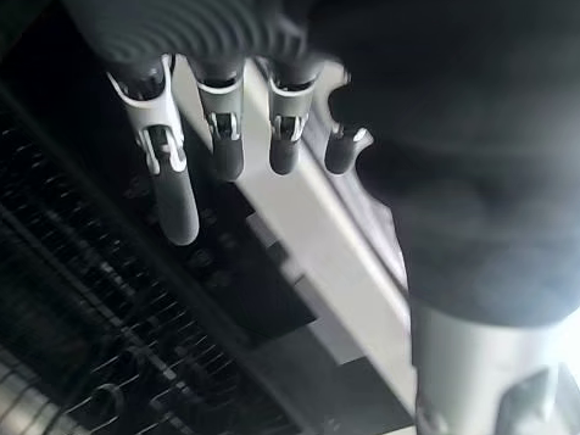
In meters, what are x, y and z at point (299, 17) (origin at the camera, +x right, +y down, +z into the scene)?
(0.001, -0.034, 0.068)

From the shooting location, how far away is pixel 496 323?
74mm

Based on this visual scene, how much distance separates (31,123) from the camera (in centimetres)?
27.9

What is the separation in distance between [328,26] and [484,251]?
0.046 metres

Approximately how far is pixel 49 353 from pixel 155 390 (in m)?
0.111

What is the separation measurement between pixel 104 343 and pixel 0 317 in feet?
0.322

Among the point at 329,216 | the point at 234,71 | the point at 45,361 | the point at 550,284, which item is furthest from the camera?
the point at 45,361

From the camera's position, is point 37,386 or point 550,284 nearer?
point 550,284

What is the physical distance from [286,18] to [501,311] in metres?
0.067

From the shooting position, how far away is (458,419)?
0.092m

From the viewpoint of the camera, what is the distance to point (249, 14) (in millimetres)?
71

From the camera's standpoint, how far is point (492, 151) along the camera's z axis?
57 millimetres

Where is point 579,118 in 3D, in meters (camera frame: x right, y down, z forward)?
(0.039, -0.013, 0.052)

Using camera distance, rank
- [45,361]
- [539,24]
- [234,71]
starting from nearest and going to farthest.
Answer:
[539,24], [234,71], [45,361]

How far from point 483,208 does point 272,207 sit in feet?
0.638

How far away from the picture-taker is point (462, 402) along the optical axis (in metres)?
0.089

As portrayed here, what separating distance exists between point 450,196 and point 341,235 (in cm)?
20.0

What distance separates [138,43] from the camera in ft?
0.268

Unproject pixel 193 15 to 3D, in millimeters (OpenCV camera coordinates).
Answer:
(-18, -37, 73)

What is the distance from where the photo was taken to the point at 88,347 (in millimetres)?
364

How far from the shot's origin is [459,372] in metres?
0.085

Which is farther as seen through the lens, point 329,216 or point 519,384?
point 329,216

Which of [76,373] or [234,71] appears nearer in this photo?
[234,71]
